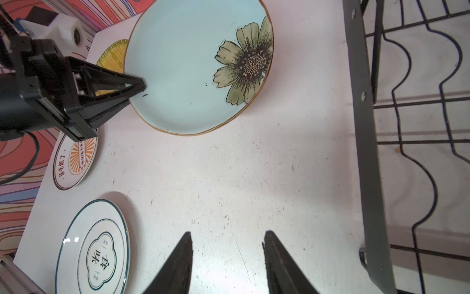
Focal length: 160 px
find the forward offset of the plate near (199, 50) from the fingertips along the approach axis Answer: Still 18.3 centimeters.
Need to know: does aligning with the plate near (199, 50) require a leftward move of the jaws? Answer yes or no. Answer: Yes.
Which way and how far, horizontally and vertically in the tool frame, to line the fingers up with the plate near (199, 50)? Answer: It's 4.2 centimeters left and 9.7 centimeters up in the gripper's frame.
